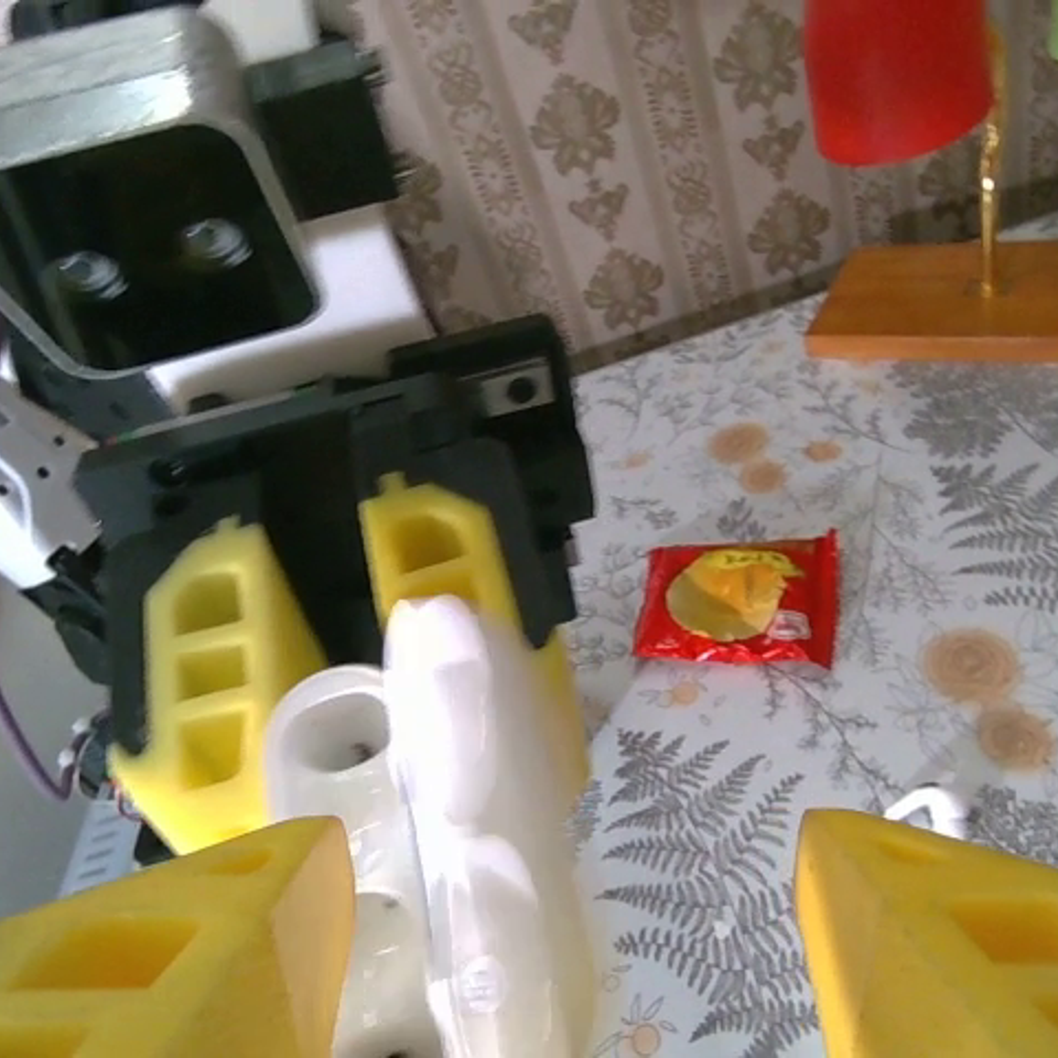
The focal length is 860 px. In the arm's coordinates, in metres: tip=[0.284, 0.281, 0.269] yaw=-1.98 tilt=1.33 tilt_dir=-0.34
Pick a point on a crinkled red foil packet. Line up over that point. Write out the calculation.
Crinkled red foil packet: at (741, 600)
Where the gripper would land: below the image
Gap right in the image: about 0.025 m
Gap up in the image: about 0.261 m
Image right, in the arm's axes = (cos(yaw), sin(yaw)) = (cos(-1.98), sin(-1.98)) = (-0.398, -0.917)
Image up, in the arm's axes = (-sin(yaw), cos(yaw)) = (0.917, -0.398)
Move = gap right * image right + gap up * image up = 0.025 * (-0.398, -0.917) + 0.261 * (0.917, -0.398) = (0.229, -0.127) m
Target = tip + move = (0.284, 0.281) + (0.229, -0.127) = (0.513, 0.154) m
Distance to move = sqrt(0.229^2 + (-0.127)^2) = 0.262 m
Already lined up (within 0.02 m)? 0.262 >= 0.02, so no
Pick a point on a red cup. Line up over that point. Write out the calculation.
Red cup: at (900, 78)
Where the gripper would land: below the image
Gap right in the image: about 0.147 m
Gap up in the image: about 0.370 m
Image right, in the arm's axes = (cos(yaw), sin(yaw)) = (cos(-1.98), sin(-1.98)) = (-0.398, -0.917)
Image up, in the arm's axes = (-sin(yaw), cos(yaw)) = (0.917, -0.398)
Move = gap right * image right + gap up * image up = 0.147 * (-0.398, -0.917) + 0.370 * (0.917, -0.398) = (0.281, -0.282) m
Target = tip + move = (0.284, 0.281) + (0.281, -0.282) = (0.565, -0.001) m
Distance to move = sqrt(0.281^2 + (-0.282)^2) = 0.398 m
Already lined up (within 0.02 m)? 0.398 >= 0.02, so no
